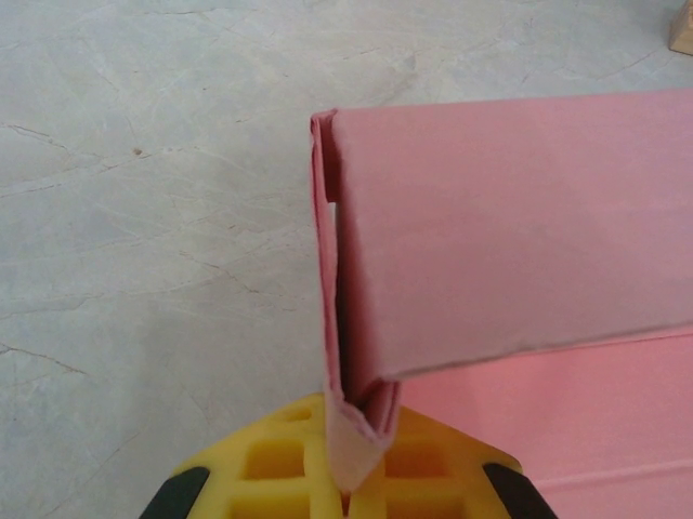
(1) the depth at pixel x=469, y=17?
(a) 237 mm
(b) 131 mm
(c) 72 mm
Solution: a
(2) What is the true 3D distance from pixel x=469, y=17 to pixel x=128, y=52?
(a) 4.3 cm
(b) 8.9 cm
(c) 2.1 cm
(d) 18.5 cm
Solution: d
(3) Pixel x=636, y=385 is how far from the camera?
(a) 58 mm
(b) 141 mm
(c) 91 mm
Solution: b
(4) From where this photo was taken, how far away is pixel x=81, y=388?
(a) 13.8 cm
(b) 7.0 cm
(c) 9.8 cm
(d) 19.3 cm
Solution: a
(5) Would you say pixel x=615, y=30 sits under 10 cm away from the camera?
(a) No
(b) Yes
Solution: a
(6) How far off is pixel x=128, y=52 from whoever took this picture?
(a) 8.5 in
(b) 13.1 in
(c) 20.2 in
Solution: a
